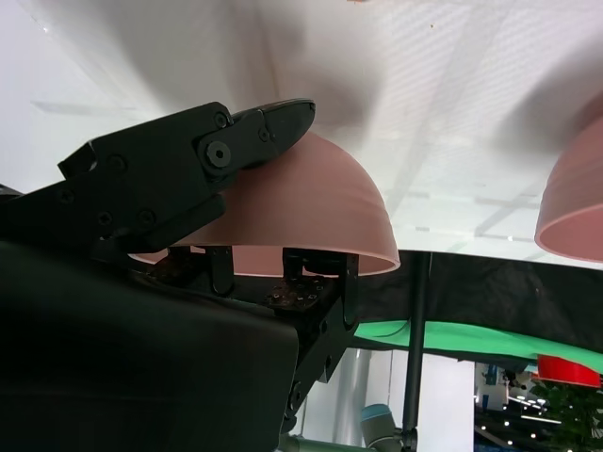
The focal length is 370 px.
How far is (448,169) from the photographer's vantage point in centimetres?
25.7

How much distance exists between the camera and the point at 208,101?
0.20 meters

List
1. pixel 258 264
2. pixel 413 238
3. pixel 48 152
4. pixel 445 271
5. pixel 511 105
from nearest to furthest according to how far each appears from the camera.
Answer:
pixel 511 105 → pixel 258 264 → pixel 48 152 → pixel 413 238 → pixel 445 271

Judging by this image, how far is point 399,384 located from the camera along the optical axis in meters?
1.67

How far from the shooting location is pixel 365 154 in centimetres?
24.8

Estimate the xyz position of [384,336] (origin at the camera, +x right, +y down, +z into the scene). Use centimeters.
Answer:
(16.6, 22.1, 76.1)

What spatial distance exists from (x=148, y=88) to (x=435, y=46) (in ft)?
0.47

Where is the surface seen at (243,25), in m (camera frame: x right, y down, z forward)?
(-0.024, -0.082, 0.149)

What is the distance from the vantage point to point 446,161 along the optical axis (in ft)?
0.81

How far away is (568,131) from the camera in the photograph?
0.653ft

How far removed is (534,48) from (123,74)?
189 mm

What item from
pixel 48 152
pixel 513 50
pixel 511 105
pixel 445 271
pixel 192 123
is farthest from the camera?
pixel 445 271

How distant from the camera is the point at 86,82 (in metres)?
0.20

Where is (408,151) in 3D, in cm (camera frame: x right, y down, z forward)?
(6.7, -5.0, 23.8)

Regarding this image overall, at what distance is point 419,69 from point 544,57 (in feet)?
0.16

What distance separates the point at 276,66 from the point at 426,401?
183.8cm

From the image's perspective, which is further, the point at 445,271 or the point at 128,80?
the point at 445,271

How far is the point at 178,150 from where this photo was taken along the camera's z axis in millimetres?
82

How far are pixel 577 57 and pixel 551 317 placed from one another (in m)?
0.65

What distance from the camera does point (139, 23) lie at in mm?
153

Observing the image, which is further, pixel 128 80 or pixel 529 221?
pixel 529 221

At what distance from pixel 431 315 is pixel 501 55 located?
626 millimetres

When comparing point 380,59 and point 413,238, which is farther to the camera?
point 413,238
